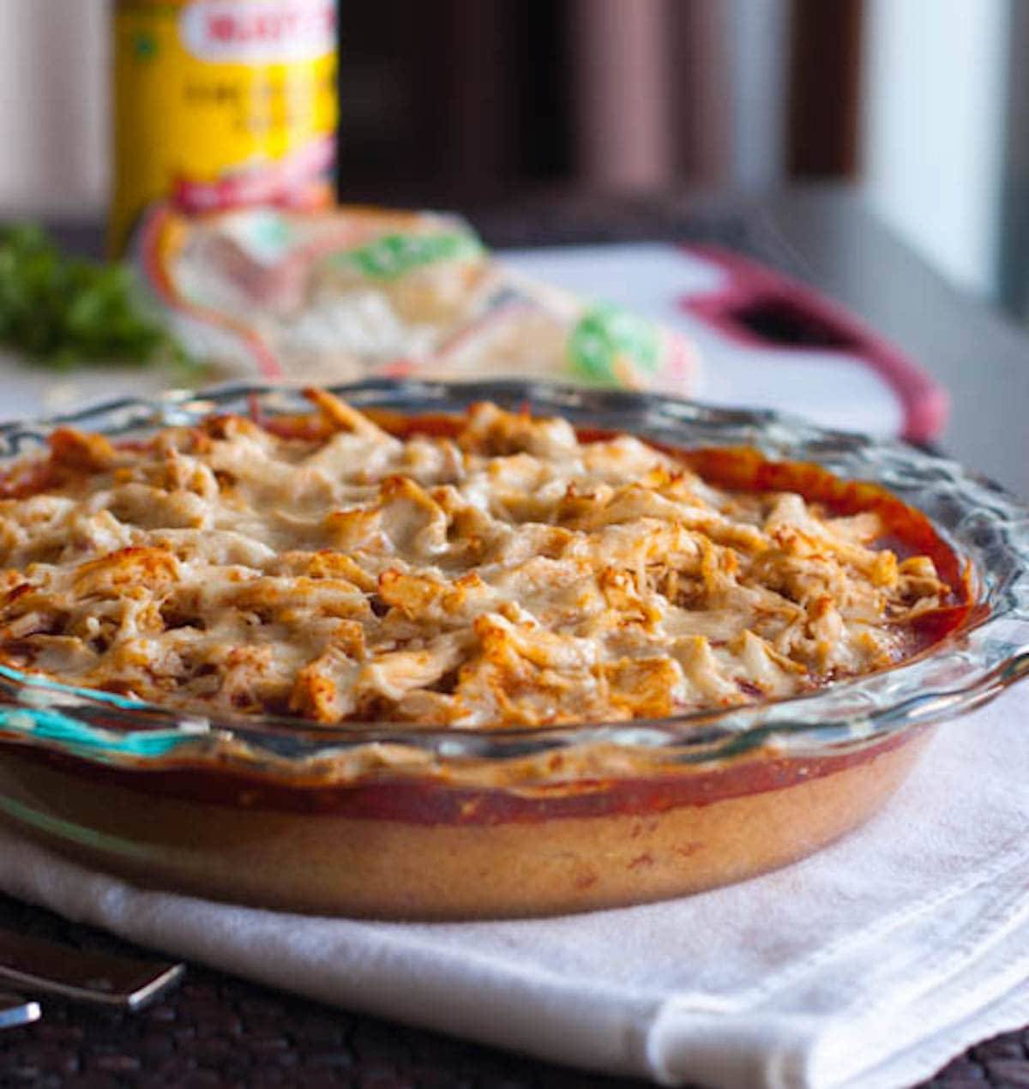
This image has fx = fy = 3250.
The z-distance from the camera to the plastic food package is 110.2 cm.
